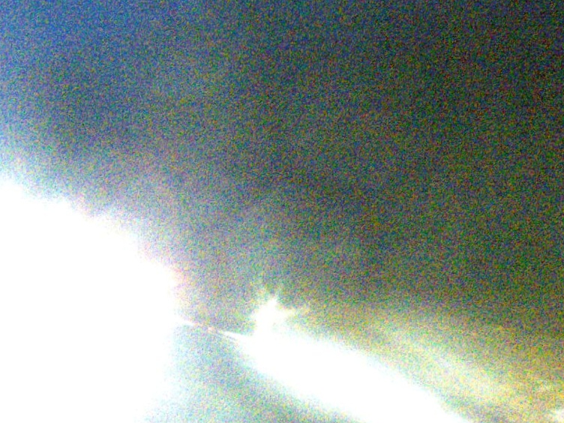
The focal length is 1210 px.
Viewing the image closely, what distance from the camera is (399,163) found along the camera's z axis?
114 ft

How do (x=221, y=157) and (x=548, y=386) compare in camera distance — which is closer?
(x=548, y=386)

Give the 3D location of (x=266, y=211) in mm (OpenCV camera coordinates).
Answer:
(-694, 8, 53909)

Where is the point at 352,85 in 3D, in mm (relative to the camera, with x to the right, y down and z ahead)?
(1566, -2640, 27006)

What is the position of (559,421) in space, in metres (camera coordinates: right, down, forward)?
(3.14, 2.26, 13.60)

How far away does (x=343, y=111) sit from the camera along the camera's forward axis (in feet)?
89.8

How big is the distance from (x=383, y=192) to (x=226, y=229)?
28.3 meters

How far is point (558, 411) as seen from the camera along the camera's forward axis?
13957 mm

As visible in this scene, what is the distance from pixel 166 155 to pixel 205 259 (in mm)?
7750

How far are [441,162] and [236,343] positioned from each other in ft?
23.9

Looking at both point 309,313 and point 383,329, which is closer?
point 383,329

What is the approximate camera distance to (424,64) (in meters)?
32.7

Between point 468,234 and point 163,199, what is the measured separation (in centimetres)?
4781

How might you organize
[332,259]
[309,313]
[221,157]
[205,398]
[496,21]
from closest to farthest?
[205,398] → [496,21] → [309,313] → [332,259] → [221,157]

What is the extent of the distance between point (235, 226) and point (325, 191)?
19.8 m

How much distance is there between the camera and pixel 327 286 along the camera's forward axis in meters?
38.8

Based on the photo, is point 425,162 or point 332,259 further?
point 332,259

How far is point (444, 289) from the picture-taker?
95.7 ft

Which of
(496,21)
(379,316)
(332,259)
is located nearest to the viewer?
(496,21)

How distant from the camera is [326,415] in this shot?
1520 cm

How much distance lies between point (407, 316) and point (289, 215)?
24.5 m

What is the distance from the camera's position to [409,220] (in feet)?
106

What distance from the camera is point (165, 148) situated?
5993cm
